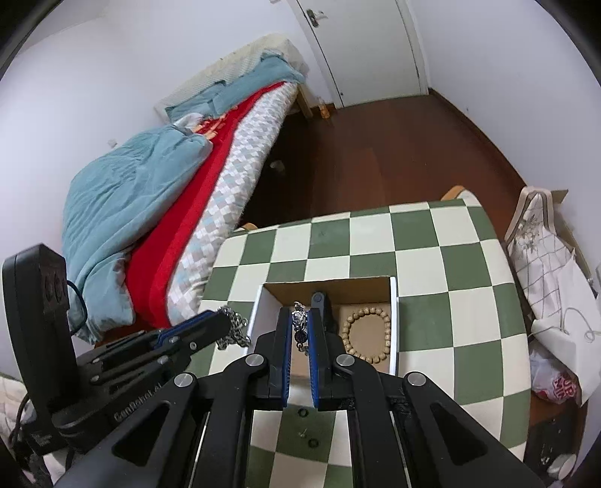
Which is nearer to the camera, would you say: the point at (206, 256) or the point at (328, 145)? Reply in plain English. -> Looks like the point at (206, 256).
Is it the point at (331, 88) or the point at (442, 103) that's closer to the camera? Reply in plain English. -> That would be the point at (442, 103).
When you look at this photo, can you tell me which of the two, the point at (253, 122) or the point at (244, 83), is positioned farther away from the camera that took it? Reply in plain English. -> Probably the point at (244, 83).
